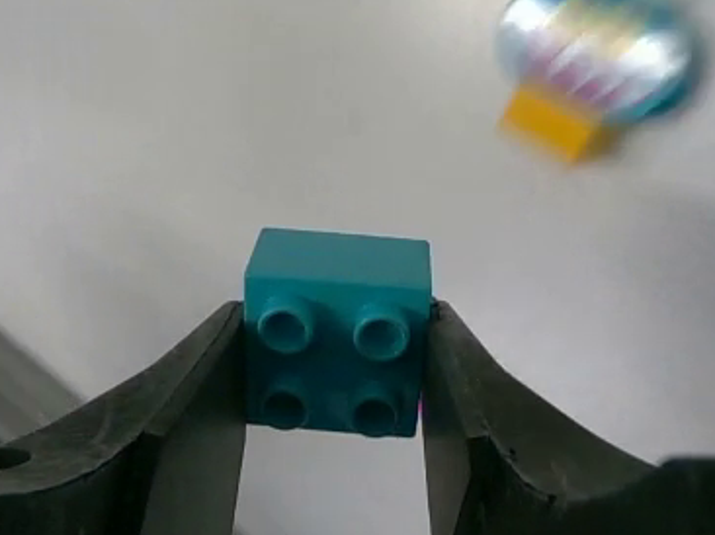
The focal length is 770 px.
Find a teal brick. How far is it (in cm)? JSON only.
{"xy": [336, 332], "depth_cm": 13.2}
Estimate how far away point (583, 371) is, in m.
0.297
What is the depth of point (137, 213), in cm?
41.7
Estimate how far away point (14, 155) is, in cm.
46.7
